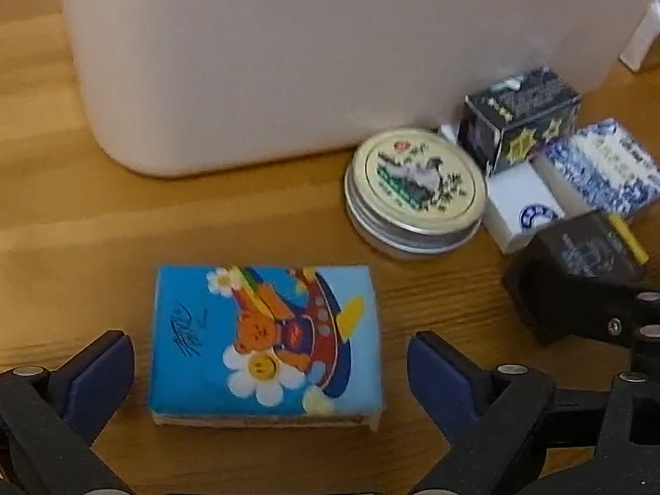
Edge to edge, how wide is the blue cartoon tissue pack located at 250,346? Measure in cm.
5.8 cm

